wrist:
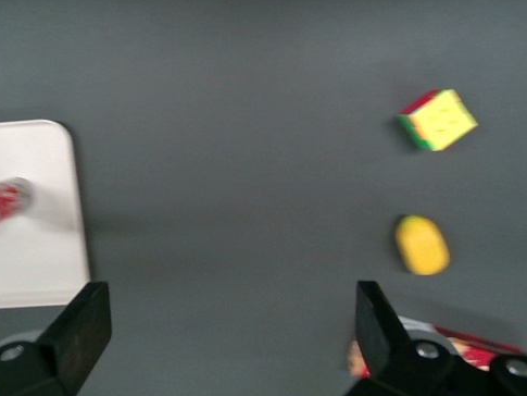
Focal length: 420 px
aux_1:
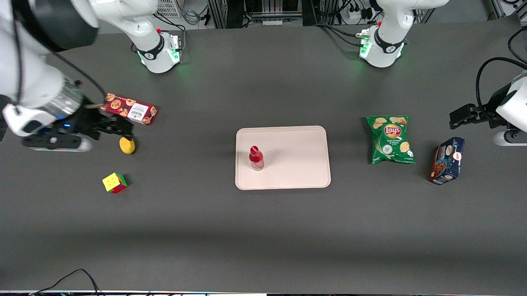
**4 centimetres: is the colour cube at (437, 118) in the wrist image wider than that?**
yes

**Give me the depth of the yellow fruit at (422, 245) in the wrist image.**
54 centimetres

